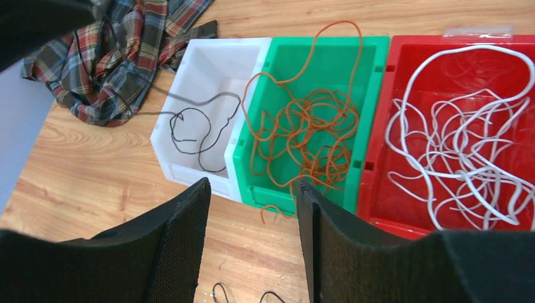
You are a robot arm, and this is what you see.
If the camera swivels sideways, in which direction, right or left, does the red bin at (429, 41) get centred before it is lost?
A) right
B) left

A)

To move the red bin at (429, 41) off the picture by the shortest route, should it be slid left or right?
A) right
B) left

A)

